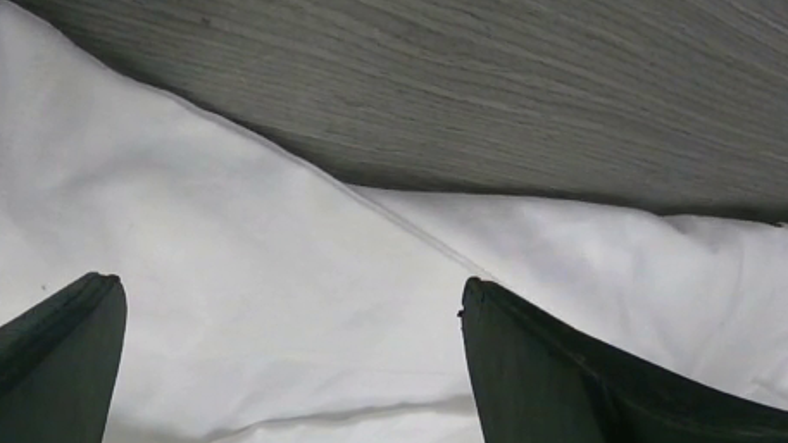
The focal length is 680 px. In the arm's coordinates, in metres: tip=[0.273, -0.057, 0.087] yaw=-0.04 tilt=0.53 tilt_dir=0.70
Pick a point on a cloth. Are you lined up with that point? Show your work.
Cloth: at (292, 440)
Going straight down, the gripper lands at: (200, 157)
Gap right in the picture ≈ 0.032 m
Gap up in the picture ≈ -0.147 m
Picture right, in the arm's axes = (cos(yaw), sin(yaw)) = (cos(-0.04), sin(-0.04)) = (0.999, -0.040)
Picture up, in the arm's axes = (-sin(yaw), cos(yaw)) = (0.040, 0.999)
Move = gap right · picture right + gap up · picture up = 0.032 · (0.999, -0.040) + (-0.147) · (0.040, 0.999) = (0.026, -0.148) m
Goal = tip + move = (0.273, -0.057) + (0.026, -0.148) = (0.299, -0.205) m
Length of the move = √(0.026² + (-0.148)²) = 0.150 m
Lined up (within 0.02 m)? 0.150 ≥ 0.02, so no
